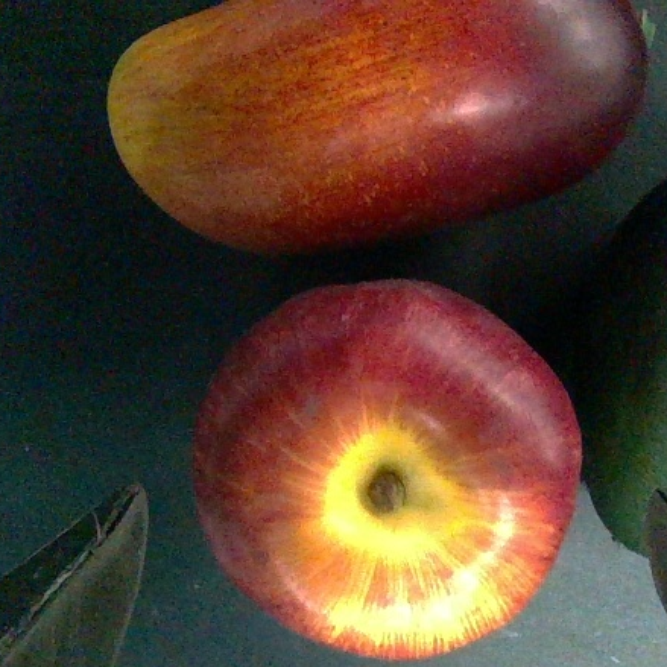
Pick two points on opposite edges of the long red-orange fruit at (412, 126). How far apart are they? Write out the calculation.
Real span ≈ 11.1 cm
Endpoints: (110, 126), (628, 126)
Span in pixels = 628 − 110 = 518 px
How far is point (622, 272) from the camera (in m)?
0.130
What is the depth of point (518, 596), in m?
0.102
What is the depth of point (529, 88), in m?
0.111
